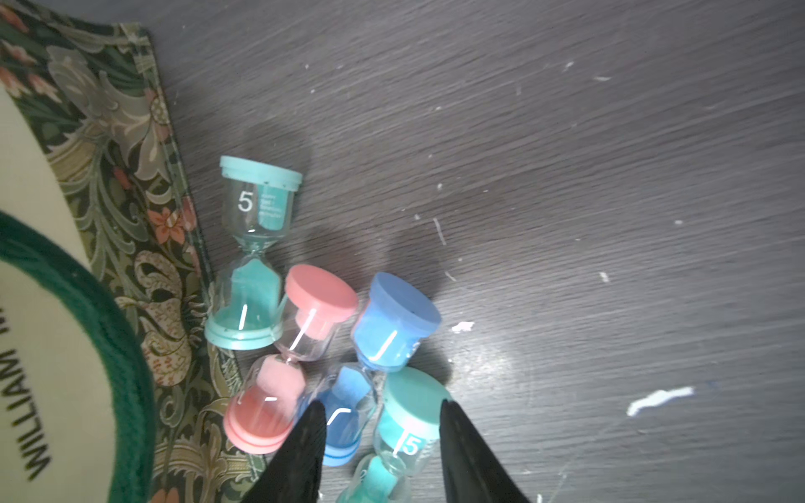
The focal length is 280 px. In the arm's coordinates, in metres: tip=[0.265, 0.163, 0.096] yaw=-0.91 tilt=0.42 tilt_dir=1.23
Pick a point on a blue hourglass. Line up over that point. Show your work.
Blue hourglass: pixel (349, 418)
Going straight down, the gripper lands at: (418, 345)
Offset right in the image ≈ -0.041 m
Offset up in the image ≈ -0.048 m
Image right, in the arm's axes = (cos(yaw), sin(yaw)) = (cos(-0.91), sin(-0.91)) = (0.614, -0.790)
Image up, in the arm's axes = (-sin(yaw), cos(yaw)) = (0.790, 0.614)
Move = offset right · image right + offset up · image up = -0.041 · (0.614, -0.790) + (-0.048) · (0.790, 0.614) = (-0.063, 0.003) m
Goal = tip + move = (0.265, 0.163) + (-0.063, 0.003) = (0.202, 0.166) m
Distance to move = √((-0.063)² + 0.003²) = 0.063 m
Lined up before moving (within 0.02 m)? 0.063 ≥ 0.02, so no
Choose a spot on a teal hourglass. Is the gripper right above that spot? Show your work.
Teal hourglass: pixel (407, 431)
Going straight down, the gripper lands at: (418, 345)
Offset right in the image ≈ -0.005 m
Offset up in the image ≈ -0.042 m
Image right, in the arm's axes = (cos(yaw), sin(yaw)) = (cos(-0.91), sin(-0.91)) = (0.614, -0.790)
Image up, in the arm's axes = (-sin(yaw), cos(yaw)) = (0.790, 0.614)
Move = offset right · image right + offset up · image up = -0.005 · (0.614, -0.790) + (-0.042) · (0.790, 0.614) = (-0.036, -0.022) m
Goal = tip + move = (0.265, 0.163) + (-0.036, -0.022) = (0.229, 0.141) m
Distance to move = √((-0.036)² + (-0.022)²) = 0.042 m
Lined up (within 0.02 m)? 0.042 ≥ 0.02, so no
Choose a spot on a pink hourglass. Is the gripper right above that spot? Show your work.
Pink hourglass: pixel (286, 361)
Going straight down, the gripper lands at: (418, 345)
Offset right in the image ≈ -0.083 m
Offset up in the image ≈ -0.023 m
Image right, in the arm's axes = (cos(yaw), sin(yaw)) = (cos(-0.91), sin(-0.91)) = (0.614, -0.790)
Image up, in the arm's axes = (-sin(yaw), cos(yaw)) = (0.790, 0.614)
Move = offset right · image right + offset up · image up = -0.083 · (0.614, -0.790) + (-0.023) · (0.790, 0.614) = (-0.069, 0.051) m
Goal = tip + move = (0.265, 0.163) + (-0.069, 0.051) = (0.196, 0.214) m
Distance to move = √((-0.069)² + 0.051²) = 0.086 m
Lined up (within 0.02 m)? 0.086 ≥ 0.02, so no
